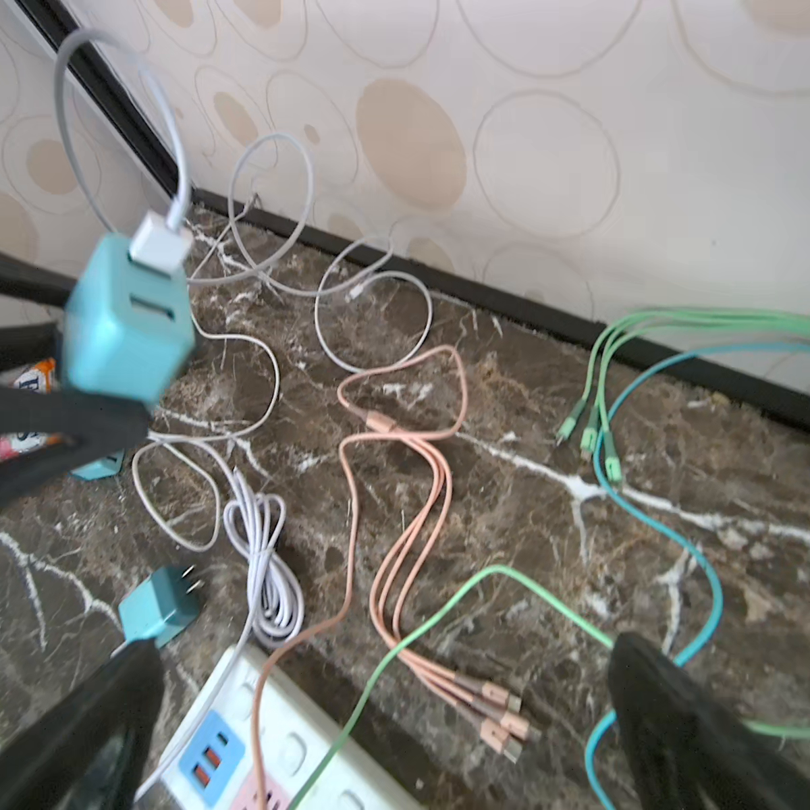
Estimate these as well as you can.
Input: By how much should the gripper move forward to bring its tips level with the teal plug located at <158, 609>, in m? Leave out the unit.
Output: 0.165
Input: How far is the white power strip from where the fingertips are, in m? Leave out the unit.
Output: 0.251
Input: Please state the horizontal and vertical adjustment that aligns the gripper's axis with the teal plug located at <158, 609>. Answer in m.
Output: 0.159 left and 0.181 down
